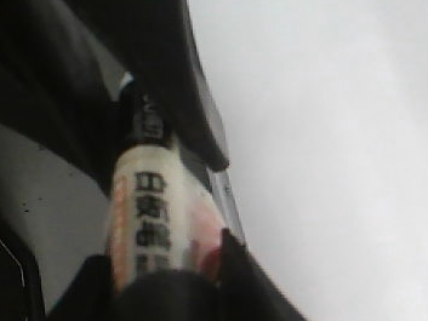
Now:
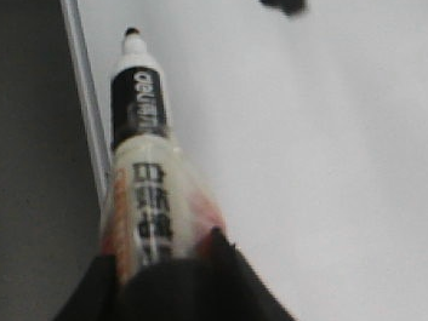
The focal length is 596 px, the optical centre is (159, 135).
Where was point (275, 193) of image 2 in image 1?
[420, 207]
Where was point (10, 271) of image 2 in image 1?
hidden
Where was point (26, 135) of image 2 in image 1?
hidden
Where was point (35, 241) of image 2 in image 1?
hidden
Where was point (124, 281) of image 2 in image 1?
on the gripper
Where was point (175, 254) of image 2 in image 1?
on the gripper
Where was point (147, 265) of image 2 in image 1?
on the gripper
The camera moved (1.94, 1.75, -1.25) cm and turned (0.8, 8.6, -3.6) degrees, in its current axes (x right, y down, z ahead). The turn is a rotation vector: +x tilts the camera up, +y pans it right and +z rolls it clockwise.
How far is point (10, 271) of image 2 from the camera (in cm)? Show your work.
Match in image 1: hidden, so can't triangulate
Depth ≈ 104.7 cm
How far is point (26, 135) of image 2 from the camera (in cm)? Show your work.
Match in image 1: hidden, so can't triangulate
Depth ≈ 113.9 cm
